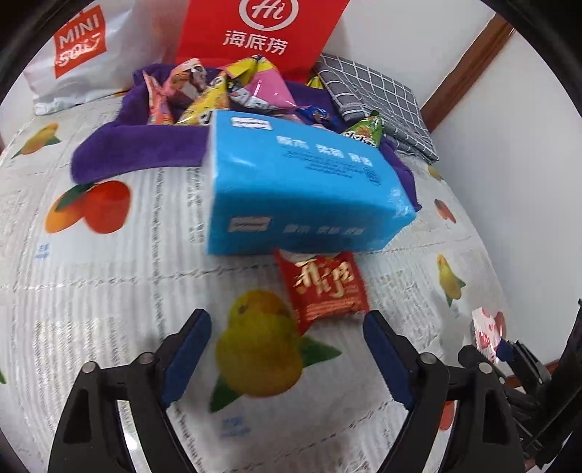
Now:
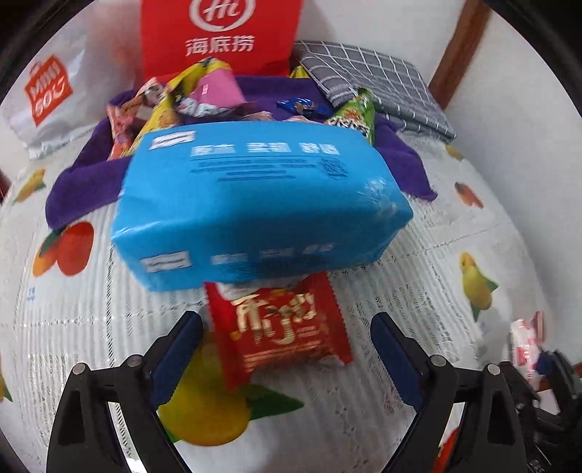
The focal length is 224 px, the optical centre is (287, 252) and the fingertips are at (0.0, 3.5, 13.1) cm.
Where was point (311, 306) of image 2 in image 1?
[351, 272]
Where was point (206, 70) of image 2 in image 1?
[258, 66]
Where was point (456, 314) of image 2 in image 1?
[435, 298]
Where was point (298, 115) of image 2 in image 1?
[317, 123]
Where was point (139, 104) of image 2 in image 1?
[186, 80]
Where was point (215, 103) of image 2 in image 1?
[267, 100]
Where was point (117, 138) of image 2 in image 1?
[159, 107]
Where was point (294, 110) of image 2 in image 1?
[312, 117]
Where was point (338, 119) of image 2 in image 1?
[352, 133]
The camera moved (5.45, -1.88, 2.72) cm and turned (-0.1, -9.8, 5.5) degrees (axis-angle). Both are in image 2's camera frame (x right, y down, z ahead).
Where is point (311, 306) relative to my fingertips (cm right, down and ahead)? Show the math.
In image 1: (351, 272)
Lens distortion: small
Without the rotation = (351, 272) rotated by (0.1, 9.8, -5.5) degrees = (397, 264)
Disparity in x = 397 - 311 = 86 px
Pixels from centre = 397 - 287 = 110 px
Depth = (focal length * move right - pixels from centre * move ahead) / disparity = (224 * 5.45 - 110 * 2.72) / 86 = (1220.8 - 299.2) / 86 = 921.6 / 86 = 10.7 cm
Right of the camera = (x - centre x) * depth / focal length = (311 - 287) * 10.7 / 224 = 1.1 cm
Down from the camera = (y - centre y) * depth / focal length = (306 - 252) * 10.7 / 224 = 2.6 cm
Offset = (right, down, depth) - fingertips = (1.1, 2.6, 10.7) - (0.0, 3.5, 13.1) = (1.1, -0.9, -2.4) cm
Between the fingers? maybe
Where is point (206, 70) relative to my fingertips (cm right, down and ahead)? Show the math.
In image 1: (258, 66)
Lens distortion: too large to triangulate
Estimated depth: about 13.7 cm
Right of the camera: about -7.0 cm
Down from the camera: about -15.9 cm
Offset = (right, down, depth) - fingertips = (-7.0, -15.9, 13.7) - (0.0, 3.5, 13.1) = (-7.0, -19.4, 0.6) cm
Between the fingers? no
